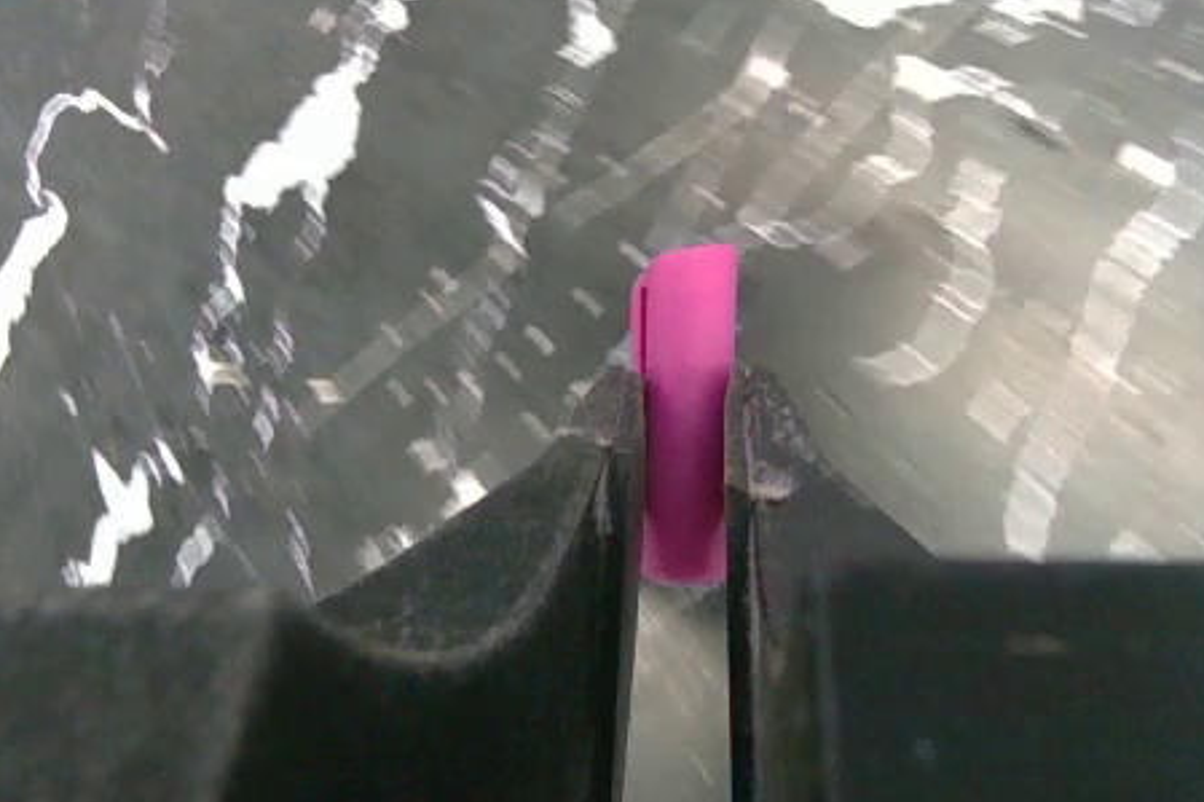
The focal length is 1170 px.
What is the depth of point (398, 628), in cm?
7.1
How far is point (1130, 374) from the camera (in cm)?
19.4
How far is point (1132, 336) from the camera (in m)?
0.19
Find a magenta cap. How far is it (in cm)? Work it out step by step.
Location: (690, 328)
Opposite edges: (685, 248), (685, 586)
Size in pixels = 586 - 248 = 338 px
Actual size ~ 4.2 cm
Depth = focal length * actual size / size in pixels = 1170 * 4.2 / 338 = 14.5 cm
